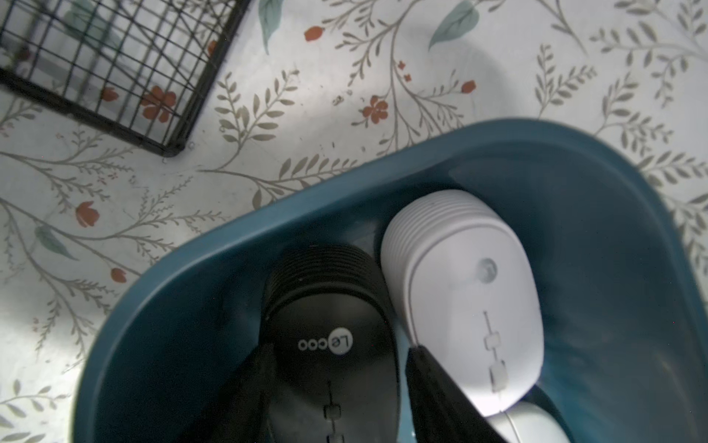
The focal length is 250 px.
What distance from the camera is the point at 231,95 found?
124 millimetres

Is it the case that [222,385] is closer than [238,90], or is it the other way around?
[222,385]

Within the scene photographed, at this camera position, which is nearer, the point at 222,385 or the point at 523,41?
the point at 222,385

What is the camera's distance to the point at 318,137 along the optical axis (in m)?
0.13

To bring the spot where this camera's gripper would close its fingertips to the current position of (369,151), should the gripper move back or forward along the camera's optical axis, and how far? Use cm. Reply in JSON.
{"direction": "forward", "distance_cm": 3.3}

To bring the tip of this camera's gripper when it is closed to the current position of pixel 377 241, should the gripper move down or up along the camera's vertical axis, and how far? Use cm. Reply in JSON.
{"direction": "up", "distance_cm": 3.9}

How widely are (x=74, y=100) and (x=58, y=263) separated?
0.07 metres

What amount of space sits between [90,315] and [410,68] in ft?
0.65

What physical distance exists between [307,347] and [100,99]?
146 millimetres

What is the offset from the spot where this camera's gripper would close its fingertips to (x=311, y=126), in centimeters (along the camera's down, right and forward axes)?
(-9.3, -1.7, 3.1)

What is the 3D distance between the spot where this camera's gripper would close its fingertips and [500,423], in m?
0.07

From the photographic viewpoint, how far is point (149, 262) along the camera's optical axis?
0.12 metres

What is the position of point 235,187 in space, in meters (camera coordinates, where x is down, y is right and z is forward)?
(-0.014, -0.054, 0.125)

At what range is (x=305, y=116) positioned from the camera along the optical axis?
12.6cm

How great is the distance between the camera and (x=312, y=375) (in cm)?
8.5

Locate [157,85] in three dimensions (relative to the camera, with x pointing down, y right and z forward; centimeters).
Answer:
(-6.0, -9.1, 12.1)

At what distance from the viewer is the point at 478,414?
6.2 centimetres

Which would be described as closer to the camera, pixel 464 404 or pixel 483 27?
pixel 464 404

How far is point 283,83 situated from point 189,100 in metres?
0.05

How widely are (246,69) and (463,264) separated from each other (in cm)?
13.0

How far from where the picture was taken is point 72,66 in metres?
0.12

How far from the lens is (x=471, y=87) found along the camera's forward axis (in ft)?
0.43

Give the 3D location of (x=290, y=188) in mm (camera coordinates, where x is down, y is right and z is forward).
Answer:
(-13, -27, 127)

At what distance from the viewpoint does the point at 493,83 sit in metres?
0.13
